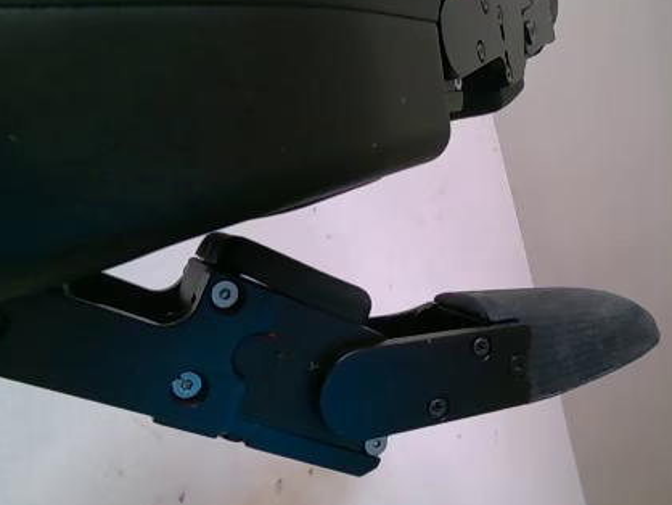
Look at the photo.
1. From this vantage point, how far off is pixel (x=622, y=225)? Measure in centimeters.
56.0 centimeters
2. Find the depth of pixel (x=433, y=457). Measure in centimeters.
38.7 centimeters
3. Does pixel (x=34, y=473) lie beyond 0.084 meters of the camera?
yes
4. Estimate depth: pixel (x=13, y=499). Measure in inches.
6.8 inches
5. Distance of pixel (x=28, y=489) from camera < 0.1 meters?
no
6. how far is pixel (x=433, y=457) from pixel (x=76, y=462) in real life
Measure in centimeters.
25.0 centimeters
